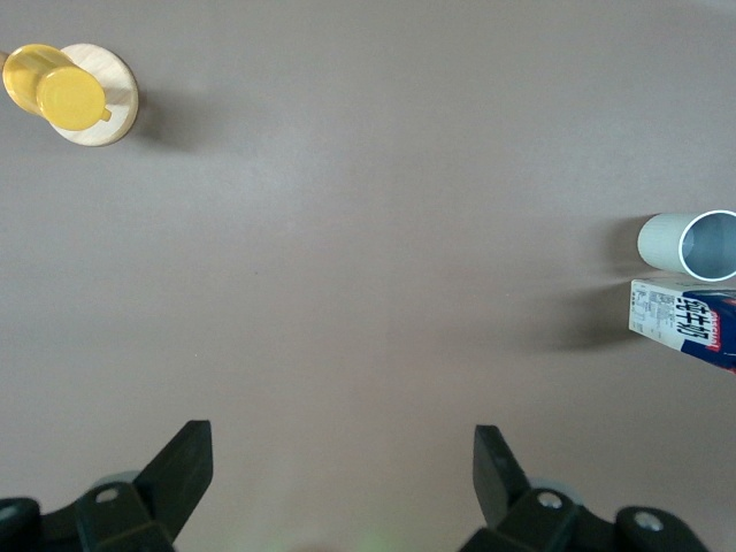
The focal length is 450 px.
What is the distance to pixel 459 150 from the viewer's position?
1.962ft

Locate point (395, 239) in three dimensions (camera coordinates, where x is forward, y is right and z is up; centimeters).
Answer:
(62.0, 3.2, 5.7)

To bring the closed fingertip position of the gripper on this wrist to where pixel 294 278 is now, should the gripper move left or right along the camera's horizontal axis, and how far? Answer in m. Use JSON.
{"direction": "left", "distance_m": 0.099}

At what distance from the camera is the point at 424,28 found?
577mm

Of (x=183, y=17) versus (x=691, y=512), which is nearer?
(x=183, y=17)

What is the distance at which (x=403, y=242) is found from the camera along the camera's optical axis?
620 millimetres

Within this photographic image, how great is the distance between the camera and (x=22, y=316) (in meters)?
0.662

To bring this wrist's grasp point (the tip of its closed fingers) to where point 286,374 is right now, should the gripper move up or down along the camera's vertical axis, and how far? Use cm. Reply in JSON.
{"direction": "down", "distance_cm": 7.5}

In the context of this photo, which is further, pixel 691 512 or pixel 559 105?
pixel 691 512

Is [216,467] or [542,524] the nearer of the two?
[542,524]

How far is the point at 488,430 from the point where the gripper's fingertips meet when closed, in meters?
0.055

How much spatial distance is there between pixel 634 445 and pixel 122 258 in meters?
0.795

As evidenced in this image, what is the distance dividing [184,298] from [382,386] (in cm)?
31.6

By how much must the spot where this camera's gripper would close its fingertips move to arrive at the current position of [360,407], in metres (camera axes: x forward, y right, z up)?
(0.495, -0.006, -0.125)

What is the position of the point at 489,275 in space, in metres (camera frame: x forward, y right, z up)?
(0.621, 0.164, 0.008)

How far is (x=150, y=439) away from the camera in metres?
0.683

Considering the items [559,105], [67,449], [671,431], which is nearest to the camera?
[559,105]

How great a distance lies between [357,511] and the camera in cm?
68.5

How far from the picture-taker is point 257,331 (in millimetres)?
649

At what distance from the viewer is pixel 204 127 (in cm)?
60.9

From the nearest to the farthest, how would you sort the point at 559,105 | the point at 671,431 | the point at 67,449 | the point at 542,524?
1. the point at 542,524
2. the point at 559,105
3. the point at 671,431
4. the point at 67,449

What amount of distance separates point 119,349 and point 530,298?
60.8 cm

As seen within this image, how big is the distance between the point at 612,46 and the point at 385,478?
2.221 ft

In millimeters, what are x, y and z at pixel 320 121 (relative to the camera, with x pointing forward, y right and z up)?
(601, -69, 216)

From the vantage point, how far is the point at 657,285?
0.558m

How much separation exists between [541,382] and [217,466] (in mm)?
504

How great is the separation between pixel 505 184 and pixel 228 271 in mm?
405
